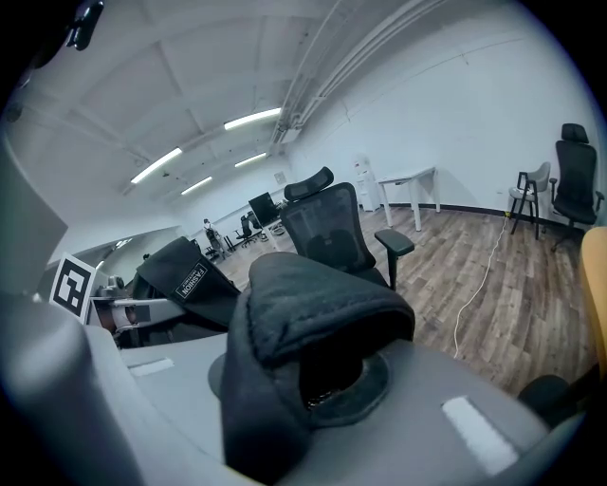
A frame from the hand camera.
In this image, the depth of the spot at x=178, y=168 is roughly 3.3 m.
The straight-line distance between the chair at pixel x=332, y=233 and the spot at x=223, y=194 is 5.7 m.
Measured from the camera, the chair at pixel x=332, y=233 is 0.9 m away.
